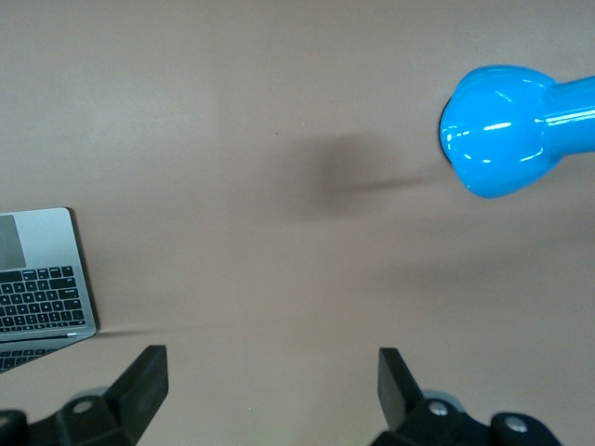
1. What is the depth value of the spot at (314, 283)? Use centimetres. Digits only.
57.6
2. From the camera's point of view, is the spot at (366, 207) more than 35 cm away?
yes
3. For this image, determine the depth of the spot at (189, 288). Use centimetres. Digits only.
57.5
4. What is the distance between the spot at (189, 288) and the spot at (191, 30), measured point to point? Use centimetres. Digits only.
38.3
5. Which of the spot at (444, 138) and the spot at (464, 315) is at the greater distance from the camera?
spot at (464, 315)
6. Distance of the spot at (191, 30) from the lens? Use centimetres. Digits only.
49.9
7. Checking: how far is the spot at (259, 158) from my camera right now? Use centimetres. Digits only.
53.5
